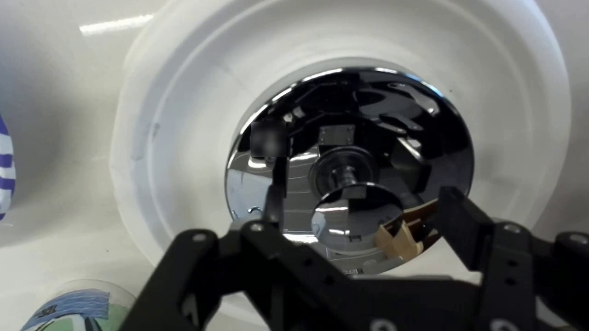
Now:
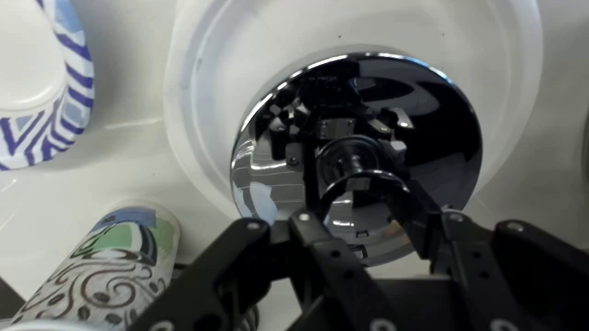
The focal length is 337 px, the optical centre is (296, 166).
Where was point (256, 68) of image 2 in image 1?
[228, 130]
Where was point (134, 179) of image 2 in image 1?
[83, 257]
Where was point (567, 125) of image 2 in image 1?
out of view
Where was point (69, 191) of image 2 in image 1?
[1, 274]
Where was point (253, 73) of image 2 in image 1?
[225, 136]
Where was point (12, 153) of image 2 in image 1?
out of view
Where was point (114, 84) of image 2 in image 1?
[53, 151]
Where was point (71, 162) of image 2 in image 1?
[2, 240]
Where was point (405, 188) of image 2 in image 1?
moved
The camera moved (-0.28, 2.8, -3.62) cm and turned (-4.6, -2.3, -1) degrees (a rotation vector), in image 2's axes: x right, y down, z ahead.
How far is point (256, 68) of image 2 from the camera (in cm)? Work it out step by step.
Match in image 1: (228, 130)
Lens distortion: small
Without the rotation = (228, 130) rotated by (4.6, 2.3, 1) degrees = (242, 102)
Parallax in y = 102 - 68 = 34 px
Pixels from centre = 102 - 166 = -64 px
Depth = (focal length · move down - pixels from centre · move ahead) / parallax = (337 · 2.8 - (-64) · (-3.62)) / 34 = (943.6 - 231.68) / 34 = 711.92 / 34 = 20.9 cm
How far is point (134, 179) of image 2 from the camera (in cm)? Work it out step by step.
Match in image 1: (83, 257)
Lens distortion: small
Without the rotation = (83, 257) rotated by (4.6, 2.3, 1) degrees = (104, 223)
Parallax in y = 223 - 179 = 44 px
Pixels from centre = 223 - 166 = 57 px
Depth = (focal length · move down - pixels from centre · move ahead) / parallax = (337 · 2.8 - 57 · (-3.62)) / 44 = (943.6 - (-206.34)) / 44 = 1149.94 / 44 = 26.1 cm
